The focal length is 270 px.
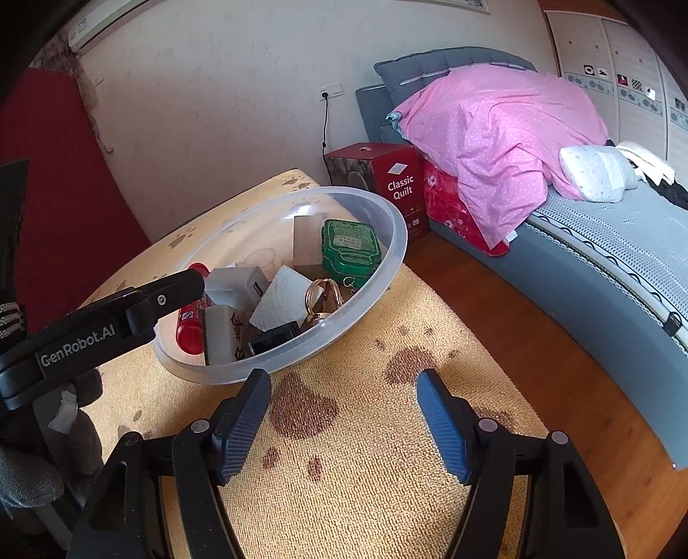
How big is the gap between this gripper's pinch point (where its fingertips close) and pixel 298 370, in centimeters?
4.2

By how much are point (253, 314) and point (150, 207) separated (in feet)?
5.509

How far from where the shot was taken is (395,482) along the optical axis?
0.100 m

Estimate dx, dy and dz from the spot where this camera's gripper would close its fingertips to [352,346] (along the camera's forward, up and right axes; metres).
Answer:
(0.031, 0.010, 0.003)

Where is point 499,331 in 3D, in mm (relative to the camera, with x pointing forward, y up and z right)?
(881, -107, 583)

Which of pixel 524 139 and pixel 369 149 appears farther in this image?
pixel 369 149

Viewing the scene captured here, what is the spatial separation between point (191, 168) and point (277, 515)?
1.685 meters

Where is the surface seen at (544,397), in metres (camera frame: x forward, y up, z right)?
(0.651, -0.308, 0.654)

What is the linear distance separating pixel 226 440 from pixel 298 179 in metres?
0.457

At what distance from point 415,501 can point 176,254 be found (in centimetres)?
43.6

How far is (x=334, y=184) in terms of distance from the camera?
1.482m

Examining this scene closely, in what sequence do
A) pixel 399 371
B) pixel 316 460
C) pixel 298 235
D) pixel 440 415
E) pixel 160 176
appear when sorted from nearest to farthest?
pixel 440 415
pixel 316 460
pixel 399 371
pixel 298 235
pixel 160 176

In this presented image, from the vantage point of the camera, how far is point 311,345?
0.414ft

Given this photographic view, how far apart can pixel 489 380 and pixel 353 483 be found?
86 millimetres

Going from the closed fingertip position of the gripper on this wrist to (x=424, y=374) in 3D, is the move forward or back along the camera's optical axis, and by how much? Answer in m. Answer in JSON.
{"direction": "back", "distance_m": 0.024}

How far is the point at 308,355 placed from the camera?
12.6 cm

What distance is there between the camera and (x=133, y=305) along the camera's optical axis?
7.7 centimetres

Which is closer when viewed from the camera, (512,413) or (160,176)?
(512,413)

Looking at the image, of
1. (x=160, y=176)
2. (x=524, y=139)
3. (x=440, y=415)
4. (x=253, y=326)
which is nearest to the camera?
(x=440, y=415)

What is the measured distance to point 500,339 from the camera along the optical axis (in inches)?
33.77

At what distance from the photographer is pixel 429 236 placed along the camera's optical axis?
4.558ft

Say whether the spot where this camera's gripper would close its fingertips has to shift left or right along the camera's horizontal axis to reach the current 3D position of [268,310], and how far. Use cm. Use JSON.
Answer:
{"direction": "left", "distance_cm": 4.8}

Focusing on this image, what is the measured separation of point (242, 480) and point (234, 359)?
72 mm

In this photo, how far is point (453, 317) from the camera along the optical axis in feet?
0.512

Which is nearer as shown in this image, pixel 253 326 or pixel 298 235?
pixel 253 326

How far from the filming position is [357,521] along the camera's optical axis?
89 millimetres

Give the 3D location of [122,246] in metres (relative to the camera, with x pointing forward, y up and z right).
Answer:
(0.971, 0.289, -1.136)
